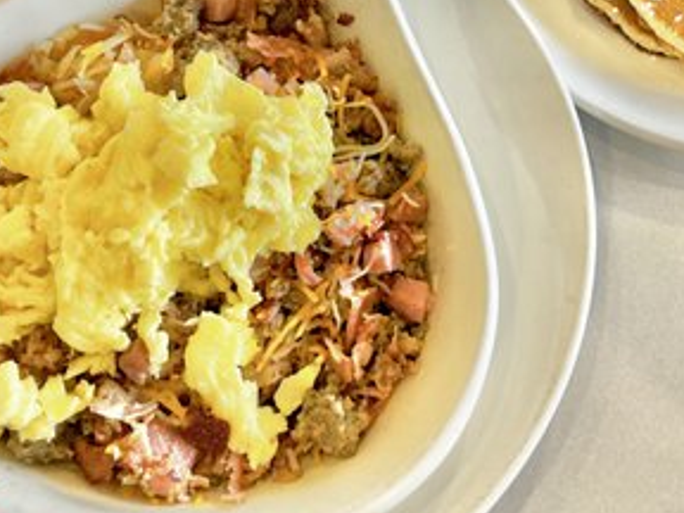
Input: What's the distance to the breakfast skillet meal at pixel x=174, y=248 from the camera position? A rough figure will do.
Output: approx. 512 millimeters
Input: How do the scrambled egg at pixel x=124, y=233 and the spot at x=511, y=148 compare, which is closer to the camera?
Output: the scrambled egg at pixel x=124, y=233
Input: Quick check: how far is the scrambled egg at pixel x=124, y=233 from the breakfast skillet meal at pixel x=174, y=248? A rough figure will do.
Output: approx. 17 millimeters
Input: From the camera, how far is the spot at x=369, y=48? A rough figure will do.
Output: approx. 573 millimeters
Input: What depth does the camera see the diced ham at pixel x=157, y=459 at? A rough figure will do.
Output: approx. 503 millimeters
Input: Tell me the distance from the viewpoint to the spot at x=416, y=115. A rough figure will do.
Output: approx. 553 millimeters
